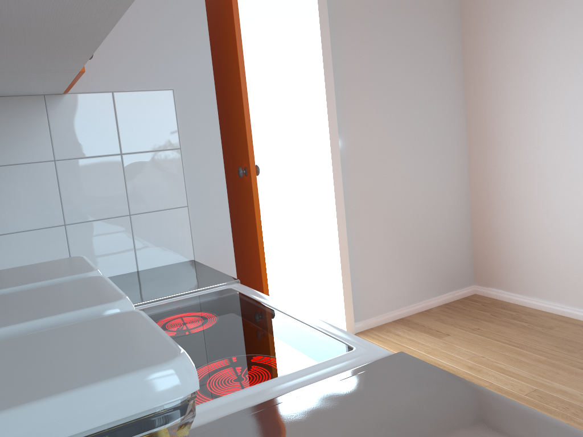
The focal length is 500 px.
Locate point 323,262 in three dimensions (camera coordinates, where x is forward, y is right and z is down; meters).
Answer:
(9.66, 0.91, 0.95)

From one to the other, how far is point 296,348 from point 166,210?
2.87 ft

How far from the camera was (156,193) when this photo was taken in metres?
1.58

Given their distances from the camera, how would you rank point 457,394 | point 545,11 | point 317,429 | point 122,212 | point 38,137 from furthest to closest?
point 545,11, point 122,212, point 38,137, point 457,394, point 317,429

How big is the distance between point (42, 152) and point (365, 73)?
7.08 ft

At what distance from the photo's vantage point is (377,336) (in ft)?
10.0

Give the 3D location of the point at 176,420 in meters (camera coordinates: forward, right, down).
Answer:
(0.20, -0.04, 0.08)

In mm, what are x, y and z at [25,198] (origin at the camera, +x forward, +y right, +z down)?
(1406, -700, -39)

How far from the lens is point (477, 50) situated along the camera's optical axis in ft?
11.0

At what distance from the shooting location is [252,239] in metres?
1.81

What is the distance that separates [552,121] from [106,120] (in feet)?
8.57

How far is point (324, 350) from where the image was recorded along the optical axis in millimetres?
833

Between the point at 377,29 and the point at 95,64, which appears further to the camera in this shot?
the point at 377,29

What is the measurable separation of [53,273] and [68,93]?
47.4 inches

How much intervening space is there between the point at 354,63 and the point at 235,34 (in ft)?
5.01

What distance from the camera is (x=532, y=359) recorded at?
256 centimetres

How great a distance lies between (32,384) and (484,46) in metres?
3.62

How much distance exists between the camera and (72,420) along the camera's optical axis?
0.58 ft

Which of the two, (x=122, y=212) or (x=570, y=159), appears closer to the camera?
(x=122, y=212)

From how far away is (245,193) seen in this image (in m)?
1.80

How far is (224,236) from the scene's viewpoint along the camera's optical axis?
1.71 metres

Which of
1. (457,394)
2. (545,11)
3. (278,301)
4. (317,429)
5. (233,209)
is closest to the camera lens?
(317,429)

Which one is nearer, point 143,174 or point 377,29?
point 143,174
